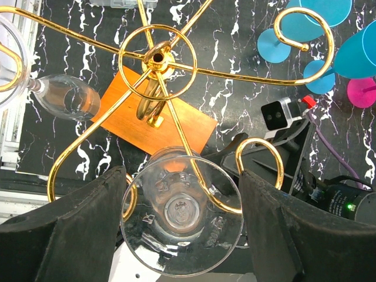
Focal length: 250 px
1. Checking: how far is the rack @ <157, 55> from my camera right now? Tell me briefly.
Approximately 17.9 centimetres.
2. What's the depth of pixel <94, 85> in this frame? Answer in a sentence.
It's 48.5 centimetres away.
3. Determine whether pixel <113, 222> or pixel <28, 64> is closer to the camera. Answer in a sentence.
Pixel <113, 222> is the nearer one.
